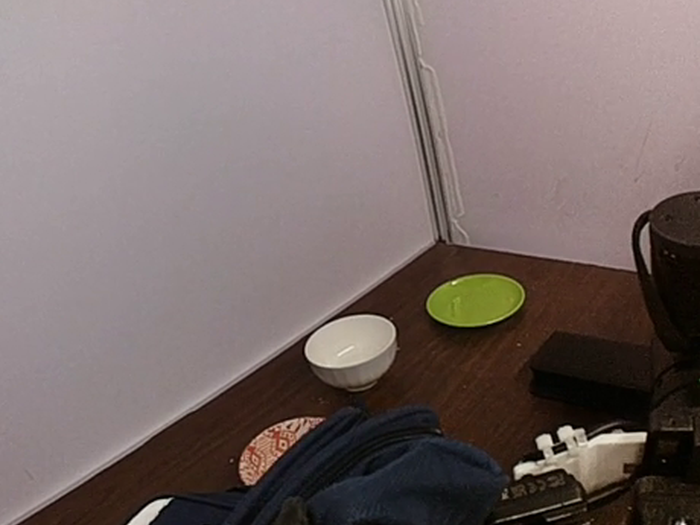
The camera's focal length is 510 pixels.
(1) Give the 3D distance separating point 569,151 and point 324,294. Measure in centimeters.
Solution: 49.5
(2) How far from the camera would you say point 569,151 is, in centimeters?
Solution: 82.1
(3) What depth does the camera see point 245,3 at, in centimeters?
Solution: 69.3
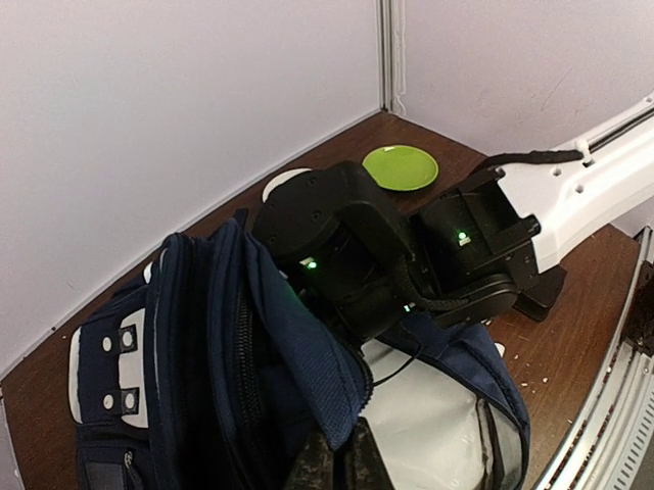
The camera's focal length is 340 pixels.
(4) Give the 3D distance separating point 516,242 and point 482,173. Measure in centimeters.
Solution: 5.5
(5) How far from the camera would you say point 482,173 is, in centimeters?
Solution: 20.0
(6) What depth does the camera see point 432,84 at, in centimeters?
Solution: 76.7
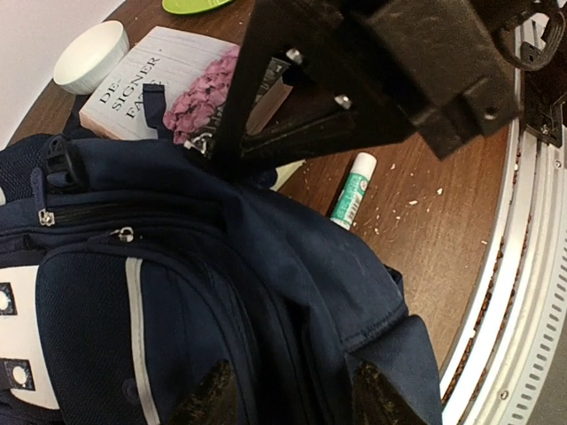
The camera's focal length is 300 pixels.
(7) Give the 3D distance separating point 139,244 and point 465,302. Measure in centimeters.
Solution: 26.8
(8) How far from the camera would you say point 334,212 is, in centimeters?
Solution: 25.5
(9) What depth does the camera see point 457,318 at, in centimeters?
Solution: 23.6
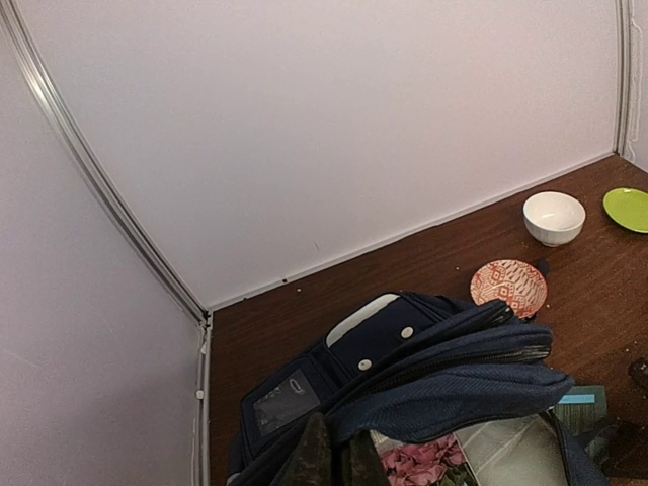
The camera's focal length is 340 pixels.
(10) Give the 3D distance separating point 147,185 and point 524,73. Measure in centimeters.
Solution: 77.7
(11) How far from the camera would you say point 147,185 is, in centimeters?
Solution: 55.6
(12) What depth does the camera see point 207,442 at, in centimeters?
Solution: 47.1
